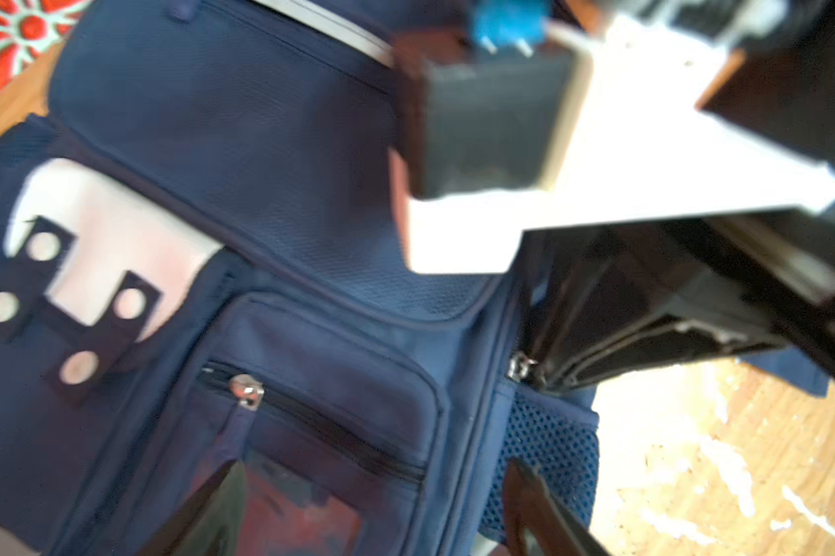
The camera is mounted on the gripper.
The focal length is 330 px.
Which vertical direction in the frame gets the zipper at (x=220, y=374) over to the bag at (x=161, y=249)?
=> up
Should the gripper move right or left so that it ends up farther from the zipper at (x=220, y=374)?
=> right
Tell me if the bag at (x=161, y=249) is on the left or right side of the fingertips as seen in the image.
=> left
So if the arm pushes the gripper 0.041 m forward, do the fingertips end up past the zipper at (x=220, y=374) or not?
=> No.
